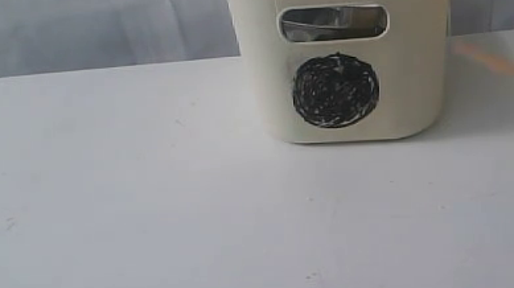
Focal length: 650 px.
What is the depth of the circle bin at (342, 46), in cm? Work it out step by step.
Real size: about 15.7 cm
Edges: (234, 27), (446, 14)
Apparent size = sqrt((446 - 234)^2 + (27 - 14)^2) = 212 px
Depth = focal length * real size / apparent size = 650 * 15.7 / 212 = 48.1 cm
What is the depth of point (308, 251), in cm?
41.6
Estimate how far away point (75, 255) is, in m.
0.44
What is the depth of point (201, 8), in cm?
75.8
